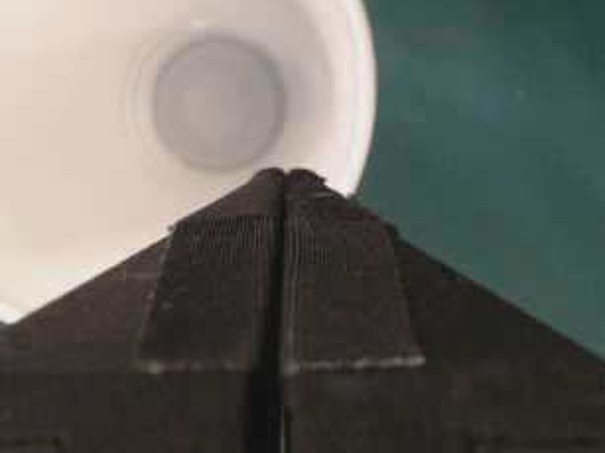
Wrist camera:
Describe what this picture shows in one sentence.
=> A dark two-fingered gripper with its fingertips close together is in front of a white, round, cup-like container on a green surface.
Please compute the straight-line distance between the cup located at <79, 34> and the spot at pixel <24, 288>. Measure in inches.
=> 2
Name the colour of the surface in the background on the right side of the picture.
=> Dark green
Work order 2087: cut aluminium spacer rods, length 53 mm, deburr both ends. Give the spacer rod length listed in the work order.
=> 53 mm
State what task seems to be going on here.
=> The gripper seems to be reaching toward or handling a white cup-like container.
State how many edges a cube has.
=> 12 edges
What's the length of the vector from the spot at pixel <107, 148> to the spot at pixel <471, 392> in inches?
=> 6
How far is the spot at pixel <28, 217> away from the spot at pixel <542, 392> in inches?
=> 5
